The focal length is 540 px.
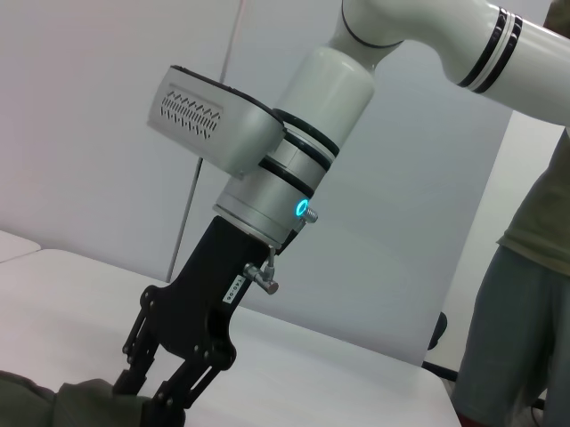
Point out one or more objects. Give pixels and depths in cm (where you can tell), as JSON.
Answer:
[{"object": "person", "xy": [525, 293]}, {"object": "green fabric", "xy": [70, 404], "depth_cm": 37.9}]

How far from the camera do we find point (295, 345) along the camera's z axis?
2.310 ft

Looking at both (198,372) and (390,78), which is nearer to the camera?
(198,372)

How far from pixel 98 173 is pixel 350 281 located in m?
0.40

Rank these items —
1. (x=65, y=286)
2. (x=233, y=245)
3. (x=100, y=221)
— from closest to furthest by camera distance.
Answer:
(x=233, y=245)
(x=65, y=286)
(x=100, y=221)

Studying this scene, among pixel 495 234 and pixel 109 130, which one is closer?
pixel 109 130

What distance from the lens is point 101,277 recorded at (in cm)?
73.8

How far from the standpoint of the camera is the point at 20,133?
803mm

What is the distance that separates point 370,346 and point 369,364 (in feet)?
0.25

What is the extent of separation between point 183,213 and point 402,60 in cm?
37.3

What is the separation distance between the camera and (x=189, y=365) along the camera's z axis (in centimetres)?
35.5

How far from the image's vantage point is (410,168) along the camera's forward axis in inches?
29.73

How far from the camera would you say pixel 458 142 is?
2.445ft

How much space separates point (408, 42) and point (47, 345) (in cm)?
56.8

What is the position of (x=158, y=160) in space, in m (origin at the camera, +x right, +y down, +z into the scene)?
(-0.175, -0.082, 0.786)

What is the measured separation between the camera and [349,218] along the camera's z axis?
772 millimetres

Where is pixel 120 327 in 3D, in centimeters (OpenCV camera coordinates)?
(-17.6, 12.4, 60.7)

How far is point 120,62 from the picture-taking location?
772 mm
